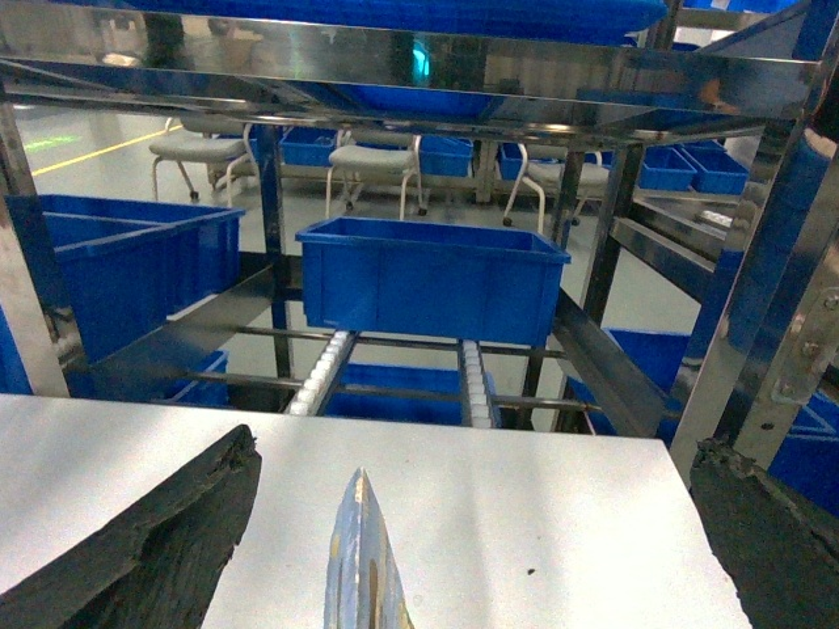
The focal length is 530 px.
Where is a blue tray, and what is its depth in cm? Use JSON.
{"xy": [383, 275], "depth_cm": 90.9}
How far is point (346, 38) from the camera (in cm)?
34.7
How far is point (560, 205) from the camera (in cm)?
112.0
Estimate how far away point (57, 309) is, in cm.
49.9
